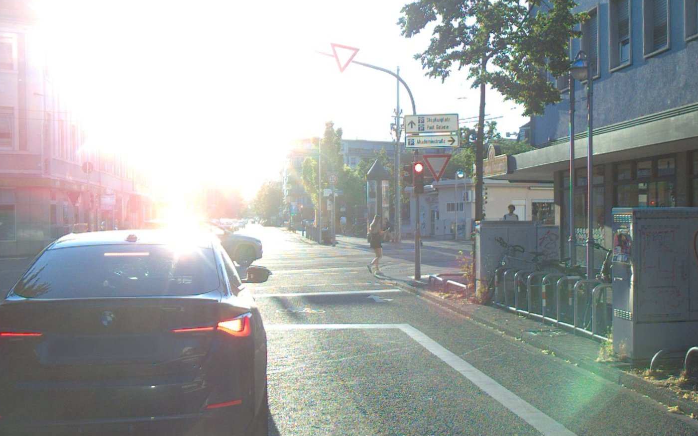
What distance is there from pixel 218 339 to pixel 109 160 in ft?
189

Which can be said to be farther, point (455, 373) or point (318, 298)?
point (318, 298)

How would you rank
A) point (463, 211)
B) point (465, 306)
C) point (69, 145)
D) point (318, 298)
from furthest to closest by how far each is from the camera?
point (463, 211)
point (69, 145)
point (318, 298)
point (465, 306)

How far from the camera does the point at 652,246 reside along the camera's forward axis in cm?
869

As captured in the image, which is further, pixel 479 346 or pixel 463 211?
pixel 463 211

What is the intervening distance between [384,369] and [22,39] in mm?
37929

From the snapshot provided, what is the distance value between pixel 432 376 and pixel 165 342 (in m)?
4.20

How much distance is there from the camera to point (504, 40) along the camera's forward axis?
52.3 ft

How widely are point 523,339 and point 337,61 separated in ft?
40.5

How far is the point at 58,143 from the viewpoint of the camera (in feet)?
147

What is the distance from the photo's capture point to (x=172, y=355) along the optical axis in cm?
463

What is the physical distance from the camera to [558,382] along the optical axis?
7.87 m

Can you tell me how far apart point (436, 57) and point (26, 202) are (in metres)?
30.9

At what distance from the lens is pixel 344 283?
20.9 m

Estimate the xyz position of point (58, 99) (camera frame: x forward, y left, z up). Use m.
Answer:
(44.83, 15.87, 6.18)

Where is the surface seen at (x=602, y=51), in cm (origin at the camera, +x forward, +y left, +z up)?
(2071, -662, 415)

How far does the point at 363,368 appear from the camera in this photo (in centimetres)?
869

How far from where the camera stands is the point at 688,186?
54.6 feet

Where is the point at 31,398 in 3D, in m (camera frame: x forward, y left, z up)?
(4.48, 1.73, -0.94)

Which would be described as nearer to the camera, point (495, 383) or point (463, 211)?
point (495, 383)

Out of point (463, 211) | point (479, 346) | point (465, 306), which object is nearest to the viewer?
point (479, 346)

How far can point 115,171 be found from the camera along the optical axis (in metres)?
62.4

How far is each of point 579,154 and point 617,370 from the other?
1046 cm
